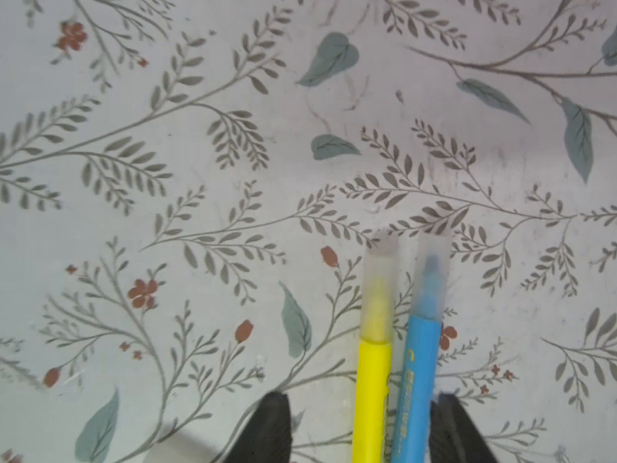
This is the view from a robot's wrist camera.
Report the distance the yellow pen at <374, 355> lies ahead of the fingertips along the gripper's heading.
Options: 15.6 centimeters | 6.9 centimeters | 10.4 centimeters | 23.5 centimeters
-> 6.9 centimeters
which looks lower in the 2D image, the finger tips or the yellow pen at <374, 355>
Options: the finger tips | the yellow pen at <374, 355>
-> the finger tips
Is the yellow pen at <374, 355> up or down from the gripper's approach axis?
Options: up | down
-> down
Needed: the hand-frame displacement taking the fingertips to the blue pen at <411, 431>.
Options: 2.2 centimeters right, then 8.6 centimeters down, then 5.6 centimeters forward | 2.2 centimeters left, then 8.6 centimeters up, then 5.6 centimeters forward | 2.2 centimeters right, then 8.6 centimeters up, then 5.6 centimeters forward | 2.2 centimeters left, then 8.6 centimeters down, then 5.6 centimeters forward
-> 2.2 centimeters right, then 8.6 centimeters down, then 5.6 centimeters forward
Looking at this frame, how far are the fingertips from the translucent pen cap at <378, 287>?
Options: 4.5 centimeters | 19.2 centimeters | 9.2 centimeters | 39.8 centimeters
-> 9.2 centimeters
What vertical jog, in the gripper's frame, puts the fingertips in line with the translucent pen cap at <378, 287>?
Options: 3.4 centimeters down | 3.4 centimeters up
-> 3.4 centimeters down
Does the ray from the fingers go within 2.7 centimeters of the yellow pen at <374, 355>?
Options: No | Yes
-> No
